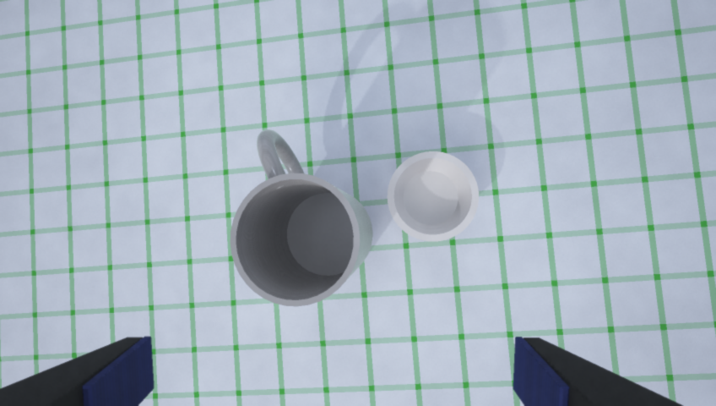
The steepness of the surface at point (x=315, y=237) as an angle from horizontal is 0°.
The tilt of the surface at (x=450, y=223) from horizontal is 68°.
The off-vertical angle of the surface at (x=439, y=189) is 90°.
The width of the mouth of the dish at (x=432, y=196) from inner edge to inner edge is 5.0 cm.
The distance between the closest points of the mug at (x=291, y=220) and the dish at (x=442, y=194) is 1.6 cm.
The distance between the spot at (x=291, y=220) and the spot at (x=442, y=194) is 10.9 cm.
